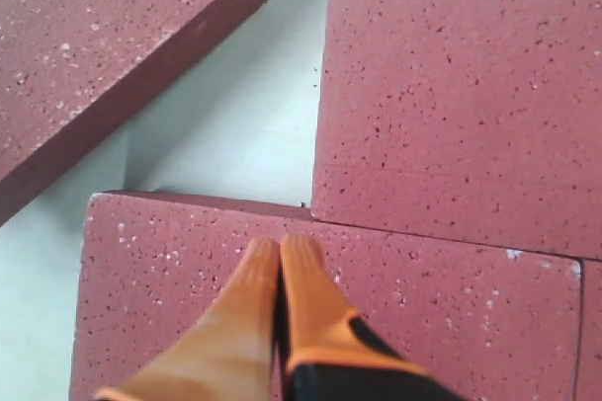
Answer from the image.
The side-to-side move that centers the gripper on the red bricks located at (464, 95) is 3.1 in to the right.
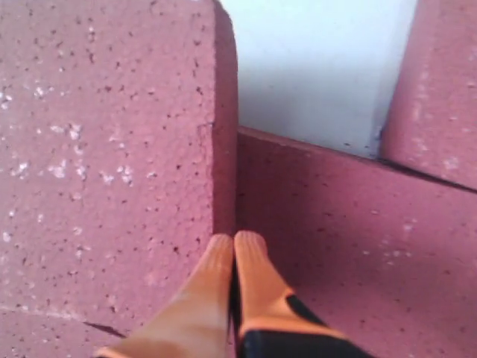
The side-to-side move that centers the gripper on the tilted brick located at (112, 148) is 1.7 in to the left.
